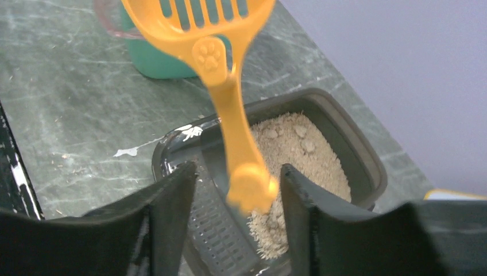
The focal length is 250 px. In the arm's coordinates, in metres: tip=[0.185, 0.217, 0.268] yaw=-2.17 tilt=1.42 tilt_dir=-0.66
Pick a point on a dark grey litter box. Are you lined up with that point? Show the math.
Dark grey litter box: pixel (220, 254)
Going straight down, the gripper lands at: (186, 237)
Error right in the image ≈ 0.036 m
Error up in the image ≈ -0.029 m
Image right, in the arm's axes = (cos(yaw), sin(yaw)) = (cos(-2.17), sin(-2.17)) = (-0.564, -0.826)
Image up, in the arm's axes = (-sin(yaw), cos(yaw)) = (0.826, -0.564)
Move = error right * image right + error up * image up = 0.036 * (-0.564, -0.826) + (-0.029) * (0.826, -0.564) = (-0.044, -0.013) m
Target = tip + move = (0.185, 0.217) + (-0.044, -0.013) = (0.141, 0.204) m
Distance to move = sqrt((-0.044)^2 + (-0.013)^2) = 0.046 m
Lined up (within 0.02 m)? 0.046 >= 0.02, so no
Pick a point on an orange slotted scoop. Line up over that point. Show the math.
Orange slotted scoop: pixel (193, 44)
Going straight down, the gripper lands at: (186, 237)
Error right in the image ≈ -0.038 m, after correcting for the viewing angle (in raw pixels, the point is right of the landing spot)
Error up in the image ≈ 0.071 m
Image right, in the arm's axes = (cos(yaw), sin(yaw)) = (cos(-2.17), sin(-2.17)) = (-0.564, -0.826)
Image up, in the arm's axes = (-sin(yaw), cos(yaw)) = (0.826, -0.564)
Move = error right * image right + error up * image up = -0.038 * (-0.564, -0.826) + 0.071 * (0.826, -0.564) = (0.080, -0.009) m
Target = tip + move = (0.185, 0.217) + (0.080, -0.009) = (0.265, 0.208) m
Distance to move = sqrt(0.080^2 + (-0.009)^2) = 0.081 m
Lined up to begin with (within 0.02 m)? 0.081 >= 0.02, so no
